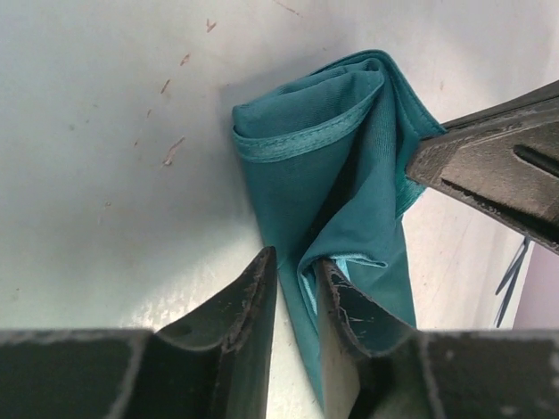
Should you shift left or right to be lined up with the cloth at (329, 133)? Pretty sure it's right.
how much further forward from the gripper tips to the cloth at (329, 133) About 2.9 cm, forward only.
